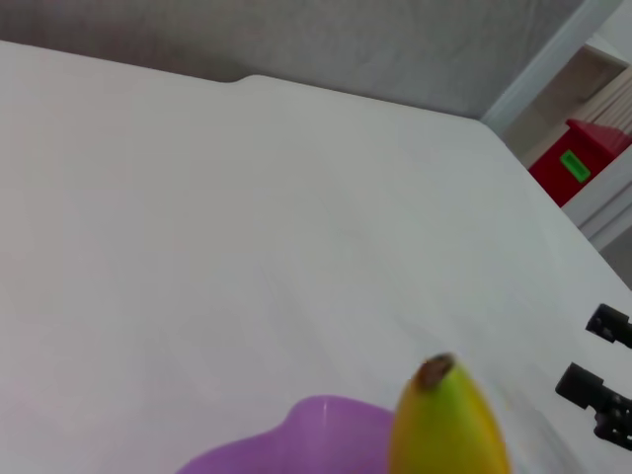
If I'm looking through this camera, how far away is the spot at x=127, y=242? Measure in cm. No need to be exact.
33
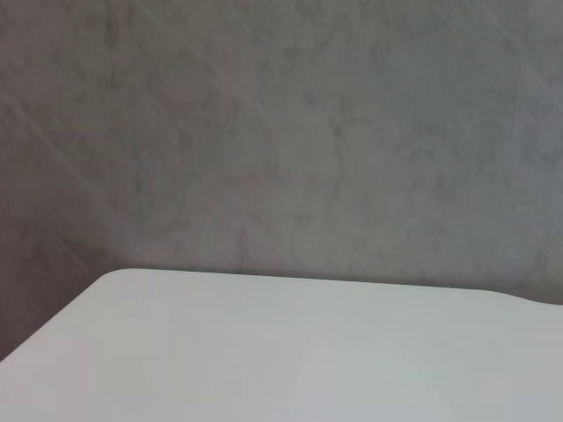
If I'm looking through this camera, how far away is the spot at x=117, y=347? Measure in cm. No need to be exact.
42
